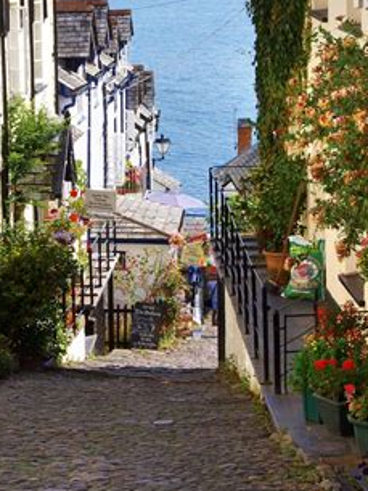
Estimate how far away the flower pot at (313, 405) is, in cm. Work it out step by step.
Opposite edges: (308, 390), (313, 424)
Real size ~ 33.0 cm
Apparent size = sqrt((313 - 308)**2 + (424 - 390)**2) = 34 px
Focal length ~ 1420 px
Depth = focal length * real size / apparent size = 1420 * 33.0 / 34 = 1378.2 cm
